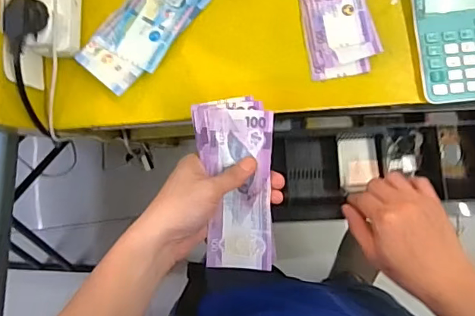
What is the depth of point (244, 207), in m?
0.48
